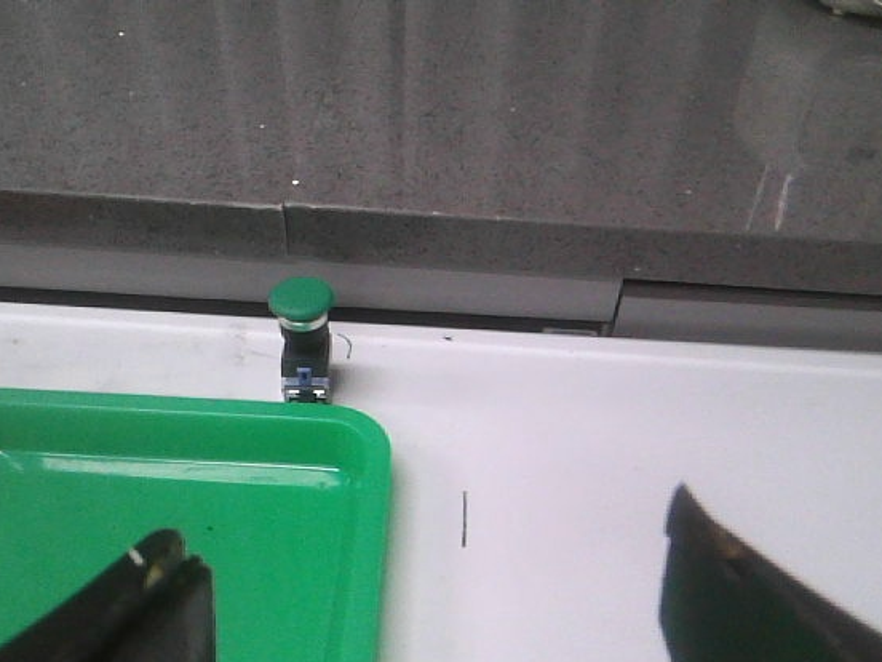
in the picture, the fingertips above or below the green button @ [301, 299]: below
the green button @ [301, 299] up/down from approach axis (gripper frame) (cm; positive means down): 5.3
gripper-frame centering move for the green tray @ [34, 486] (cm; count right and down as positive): -21.5, 14.5
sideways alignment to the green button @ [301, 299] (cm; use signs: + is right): -7.1
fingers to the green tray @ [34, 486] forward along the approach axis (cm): 28.6
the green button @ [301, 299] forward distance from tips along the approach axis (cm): 34.0
